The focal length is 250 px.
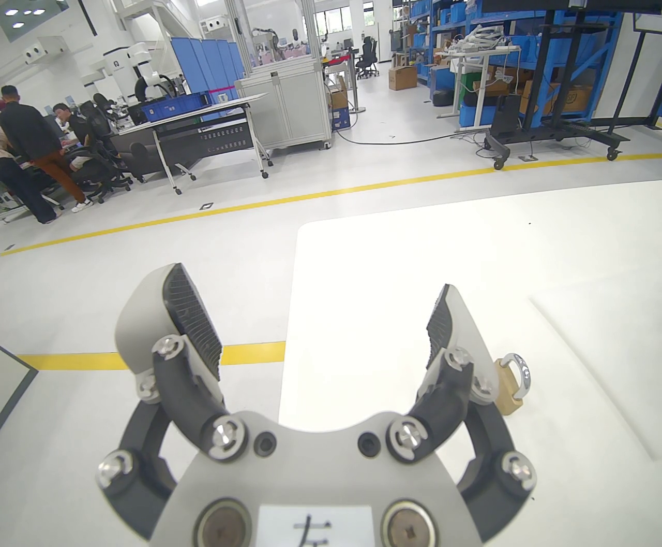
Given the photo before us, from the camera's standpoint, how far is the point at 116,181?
3.49m

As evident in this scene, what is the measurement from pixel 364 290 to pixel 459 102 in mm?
4003

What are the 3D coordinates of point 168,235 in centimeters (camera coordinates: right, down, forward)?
(-137.6, -34.7, 218.2)

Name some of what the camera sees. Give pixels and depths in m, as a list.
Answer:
- padlock (510, 387): 0.219 m

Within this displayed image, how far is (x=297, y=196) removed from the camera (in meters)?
2.26

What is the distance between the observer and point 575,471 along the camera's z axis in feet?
0.62

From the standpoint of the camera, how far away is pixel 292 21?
244.5 centimetres

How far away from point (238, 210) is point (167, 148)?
139.3cm

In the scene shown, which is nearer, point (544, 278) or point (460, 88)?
point (544, 278)

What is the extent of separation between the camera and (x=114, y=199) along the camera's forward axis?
10.644ft

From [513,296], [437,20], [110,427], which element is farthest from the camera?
[437,20]

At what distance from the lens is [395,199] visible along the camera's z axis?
1.92 m

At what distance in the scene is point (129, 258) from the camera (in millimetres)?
2032

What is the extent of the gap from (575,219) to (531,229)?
0.09 meters

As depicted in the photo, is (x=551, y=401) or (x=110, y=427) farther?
(x=110, y=427)

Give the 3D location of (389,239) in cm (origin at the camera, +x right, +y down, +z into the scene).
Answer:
(11.9, -6.3, 43.6)

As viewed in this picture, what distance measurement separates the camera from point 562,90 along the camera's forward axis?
1.82 m

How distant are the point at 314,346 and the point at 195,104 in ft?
9.88
